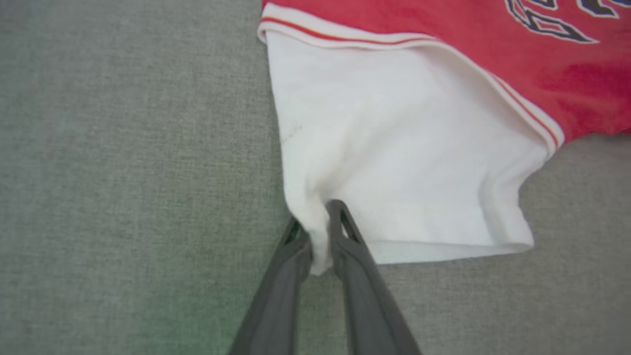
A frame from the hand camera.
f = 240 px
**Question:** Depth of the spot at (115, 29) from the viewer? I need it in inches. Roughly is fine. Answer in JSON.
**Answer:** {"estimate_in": 4}

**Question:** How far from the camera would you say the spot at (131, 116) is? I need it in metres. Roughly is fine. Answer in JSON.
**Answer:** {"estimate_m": 0.09}

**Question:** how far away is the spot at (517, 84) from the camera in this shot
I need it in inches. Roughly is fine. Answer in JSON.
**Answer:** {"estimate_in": 5}

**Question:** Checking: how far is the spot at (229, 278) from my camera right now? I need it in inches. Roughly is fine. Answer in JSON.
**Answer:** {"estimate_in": 3}

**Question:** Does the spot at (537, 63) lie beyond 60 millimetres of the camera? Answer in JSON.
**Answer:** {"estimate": true}

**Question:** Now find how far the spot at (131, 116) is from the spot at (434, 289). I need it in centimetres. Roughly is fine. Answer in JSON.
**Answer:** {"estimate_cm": 14}

